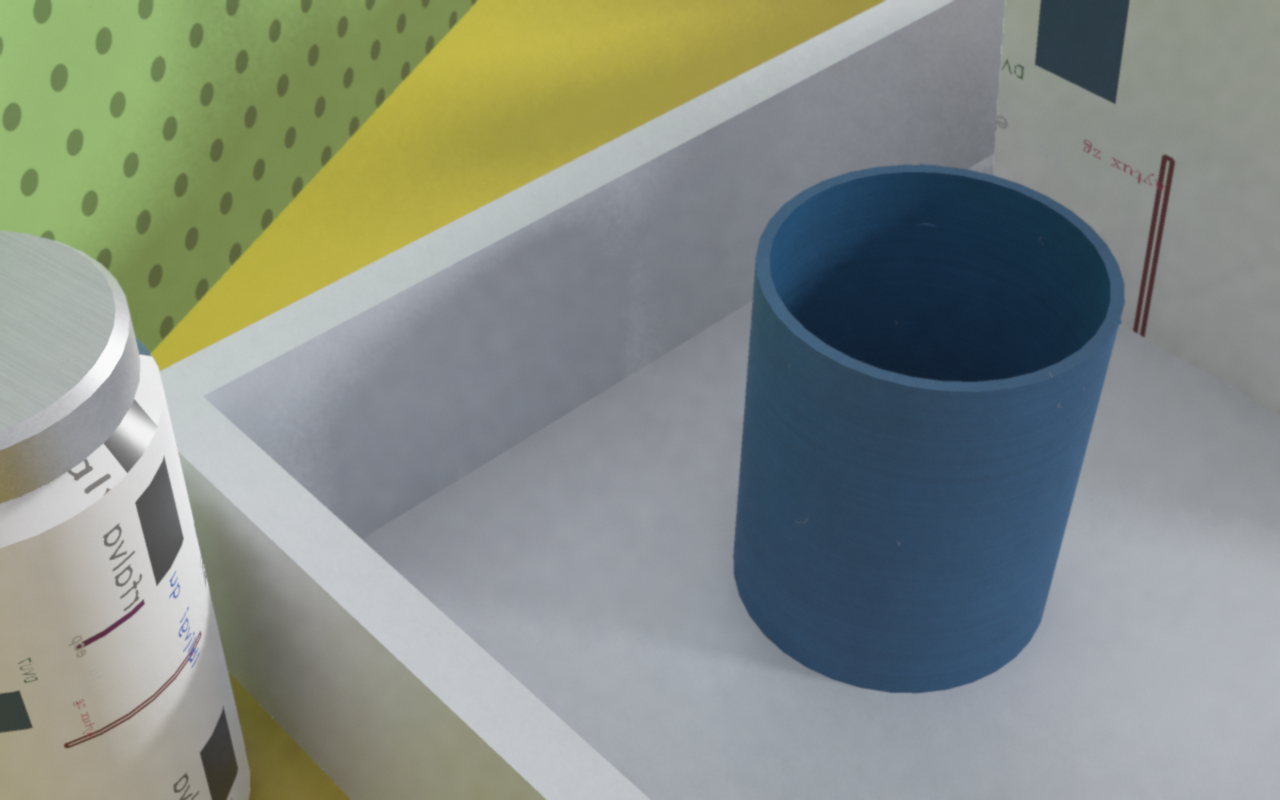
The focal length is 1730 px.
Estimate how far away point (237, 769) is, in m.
0.38
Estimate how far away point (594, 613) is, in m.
0.43
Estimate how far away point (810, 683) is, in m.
0.42
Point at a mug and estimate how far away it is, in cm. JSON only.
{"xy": [905, 472], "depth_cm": 36.9}
